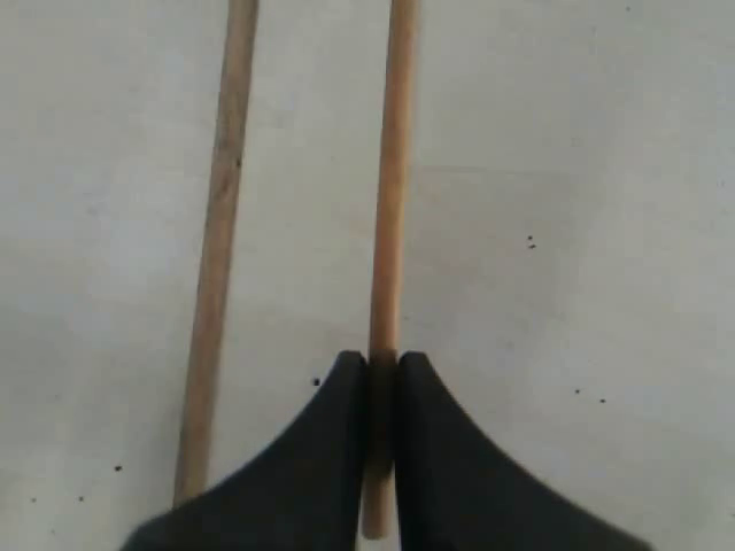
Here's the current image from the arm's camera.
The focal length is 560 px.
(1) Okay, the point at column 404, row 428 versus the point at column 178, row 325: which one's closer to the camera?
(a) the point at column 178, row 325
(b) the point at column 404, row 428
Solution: (b) the point at column 404, row 428
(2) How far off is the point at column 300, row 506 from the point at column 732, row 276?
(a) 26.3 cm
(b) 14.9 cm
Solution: (b) 14.9 cm
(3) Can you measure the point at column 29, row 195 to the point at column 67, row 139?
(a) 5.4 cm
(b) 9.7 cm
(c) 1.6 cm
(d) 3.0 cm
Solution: (c) 1.6 cm
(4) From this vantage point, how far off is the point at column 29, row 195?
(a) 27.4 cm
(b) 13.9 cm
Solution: (b) 13.9 cm
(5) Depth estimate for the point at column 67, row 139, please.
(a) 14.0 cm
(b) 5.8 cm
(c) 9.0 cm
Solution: (a) 14.0 cm
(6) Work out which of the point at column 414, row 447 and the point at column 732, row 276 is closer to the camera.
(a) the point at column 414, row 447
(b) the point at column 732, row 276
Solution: (a) the point at column 414, row 447
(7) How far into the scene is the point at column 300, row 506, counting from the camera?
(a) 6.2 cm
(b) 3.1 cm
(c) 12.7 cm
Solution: (a) 6.2 cm
